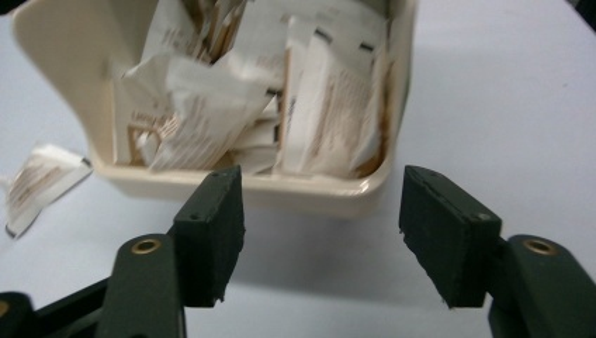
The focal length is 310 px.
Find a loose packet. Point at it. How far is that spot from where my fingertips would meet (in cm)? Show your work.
Where the fingertips would meet: pixel (321, 186), depth ~ 11.2 cm
Loose packet: pixel (35, 183), depth ~ 20.8 cm
Ahead = object depth - fingertip depth = 20.8 - 11.2 = 9.6 cm
Right of the fingertips ~ -18.8 cm
Down from the fingertips ~ 0.4 cm
Total distance = sqrt(ahead**2 + right**2 + down**2) = sqrt(9.6**2 + (-18.8)**2 + 0.4**2) = 21.1 cm
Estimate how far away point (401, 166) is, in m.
0.18
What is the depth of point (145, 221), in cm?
19.3
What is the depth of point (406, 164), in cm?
18.4
